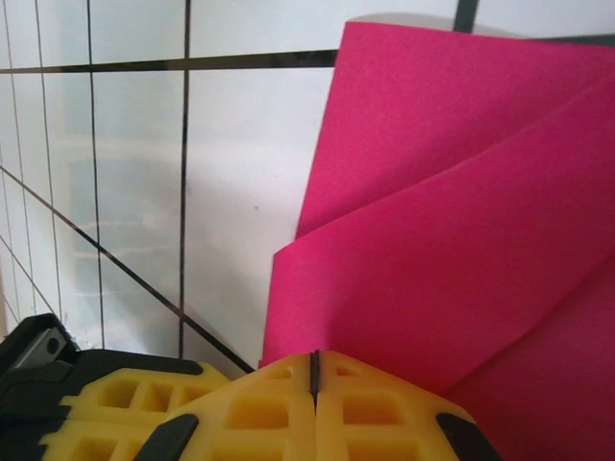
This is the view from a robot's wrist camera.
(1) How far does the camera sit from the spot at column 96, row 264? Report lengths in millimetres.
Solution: 234 millimetres or so.
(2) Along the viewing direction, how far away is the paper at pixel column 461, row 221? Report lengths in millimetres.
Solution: 73 millimetres from the camera.
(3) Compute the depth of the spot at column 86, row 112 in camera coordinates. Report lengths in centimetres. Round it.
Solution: 21 centimetres.
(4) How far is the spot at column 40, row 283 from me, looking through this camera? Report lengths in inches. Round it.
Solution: Maybe 14 inches.
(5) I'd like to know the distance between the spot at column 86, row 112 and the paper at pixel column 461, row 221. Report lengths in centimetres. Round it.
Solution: I get 22 centimetres.
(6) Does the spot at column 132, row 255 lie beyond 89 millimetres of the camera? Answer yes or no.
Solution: yes
